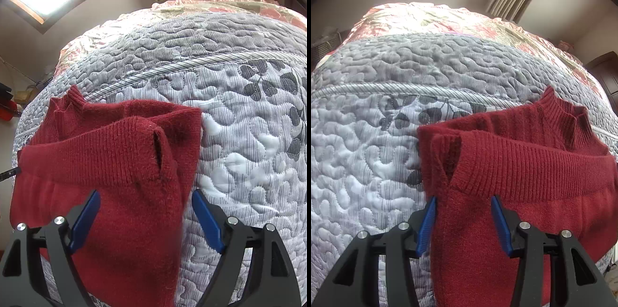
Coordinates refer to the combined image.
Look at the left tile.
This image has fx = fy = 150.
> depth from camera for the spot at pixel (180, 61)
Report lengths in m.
I'd estimate 0.150m.
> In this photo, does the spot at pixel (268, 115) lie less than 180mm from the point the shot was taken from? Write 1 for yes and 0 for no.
1
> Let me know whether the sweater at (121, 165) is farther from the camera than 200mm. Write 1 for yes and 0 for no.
0
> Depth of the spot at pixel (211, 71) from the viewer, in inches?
Roughly 5.3in.
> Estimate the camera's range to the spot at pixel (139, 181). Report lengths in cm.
About 13.4cm.
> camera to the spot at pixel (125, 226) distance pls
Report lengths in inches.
5.2in from the camera.
